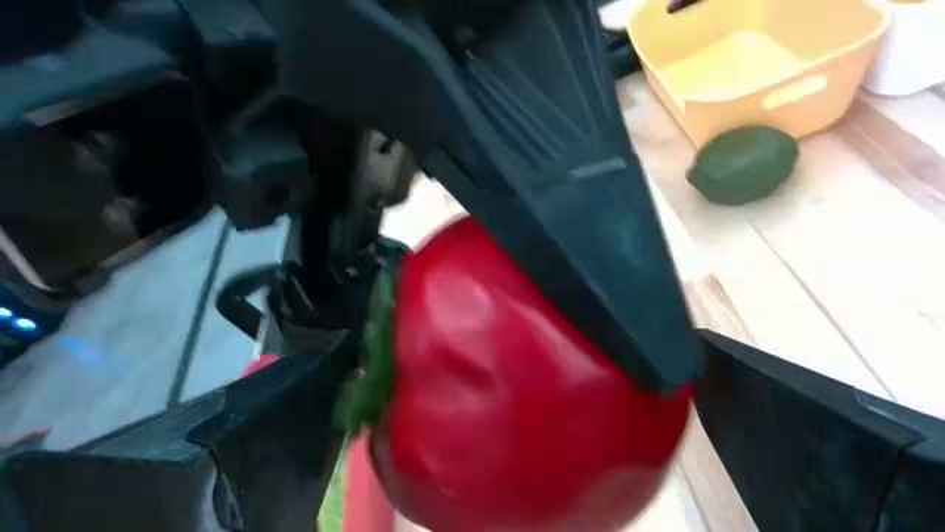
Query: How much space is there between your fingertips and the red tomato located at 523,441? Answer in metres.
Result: 0.040 m.
